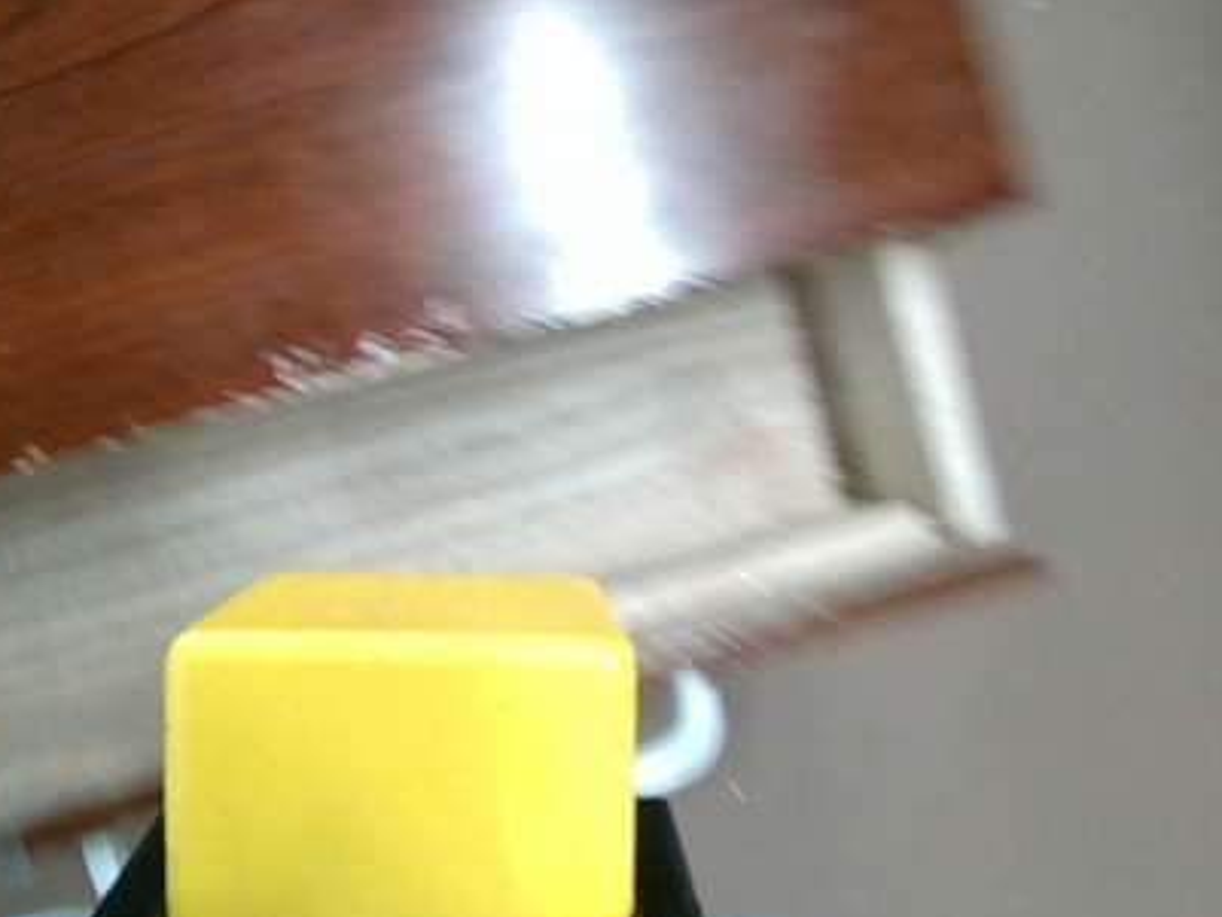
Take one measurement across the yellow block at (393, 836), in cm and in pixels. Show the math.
True span ~ 5.0 cm
Endpoints: (169, 836), (632, 836)
Span in pixels = 632 - 169 = 463 px
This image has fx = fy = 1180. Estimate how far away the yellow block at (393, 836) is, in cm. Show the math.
Distance from the camera = focal length * true span / span in pixels = 1180 * 5.0 / 463 = 12.7 cm
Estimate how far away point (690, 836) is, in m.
0.464
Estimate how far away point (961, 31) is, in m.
0.271
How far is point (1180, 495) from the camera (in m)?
0.492
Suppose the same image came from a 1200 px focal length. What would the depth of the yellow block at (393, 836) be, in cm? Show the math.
Distance from the camera = focal length * true span / span in pixels = 1200 * 5.0 / 463 = 13.0 cm
